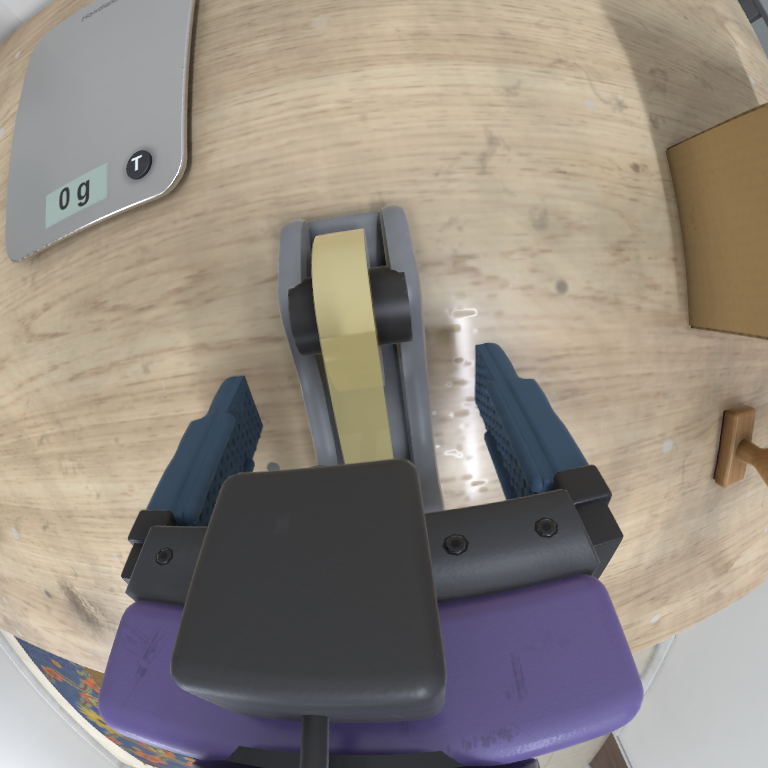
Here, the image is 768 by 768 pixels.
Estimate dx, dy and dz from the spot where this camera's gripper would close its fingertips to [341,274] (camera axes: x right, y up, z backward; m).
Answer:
(-0.005, 0.039, 0.033)

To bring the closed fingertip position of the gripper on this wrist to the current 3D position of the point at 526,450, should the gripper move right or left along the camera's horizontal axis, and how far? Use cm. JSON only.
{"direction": "right", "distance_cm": 4.8}

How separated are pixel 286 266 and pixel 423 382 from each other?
7.7 cm

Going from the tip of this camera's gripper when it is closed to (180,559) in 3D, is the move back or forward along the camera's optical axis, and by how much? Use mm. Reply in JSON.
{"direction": "back", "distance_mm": 92}

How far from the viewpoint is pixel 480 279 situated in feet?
0.629

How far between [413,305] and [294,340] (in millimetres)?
49

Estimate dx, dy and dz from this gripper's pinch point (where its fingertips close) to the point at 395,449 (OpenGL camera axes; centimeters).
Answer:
(1.5, -3.1, -2.9)

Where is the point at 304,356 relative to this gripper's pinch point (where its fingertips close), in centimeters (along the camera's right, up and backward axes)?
(-2.4, 1.3, 0.1)

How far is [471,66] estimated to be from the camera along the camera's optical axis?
16.4 centimetres

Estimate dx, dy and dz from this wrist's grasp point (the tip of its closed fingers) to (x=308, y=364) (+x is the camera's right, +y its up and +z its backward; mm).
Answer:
(-23, 10, -2)

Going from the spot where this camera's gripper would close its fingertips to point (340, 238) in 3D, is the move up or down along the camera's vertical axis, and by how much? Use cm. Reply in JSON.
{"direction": "up", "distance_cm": 5.5}

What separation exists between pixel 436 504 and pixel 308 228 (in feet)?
0.454

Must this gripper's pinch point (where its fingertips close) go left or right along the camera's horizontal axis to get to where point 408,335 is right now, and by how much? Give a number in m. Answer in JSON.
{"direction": "right", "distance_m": 0.019}

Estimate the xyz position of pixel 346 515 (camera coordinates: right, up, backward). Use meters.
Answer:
(-0.005, -0.017, -0.047)

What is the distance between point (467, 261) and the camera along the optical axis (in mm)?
190

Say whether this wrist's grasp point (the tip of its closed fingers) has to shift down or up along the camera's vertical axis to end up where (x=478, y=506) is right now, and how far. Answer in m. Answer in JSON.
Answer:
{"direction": "down", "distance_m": 0.023}

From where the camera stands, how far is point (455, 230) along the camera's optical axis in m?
0.186

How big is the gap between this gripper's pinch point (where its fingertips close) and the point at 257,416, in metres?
0.047

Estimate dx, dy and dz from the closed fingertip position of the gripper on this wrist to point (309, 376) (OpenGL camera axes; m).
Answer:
(-0.023, 0.005, -0.005)

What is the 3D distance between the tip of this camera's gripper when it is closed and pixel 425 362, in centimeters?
3.0
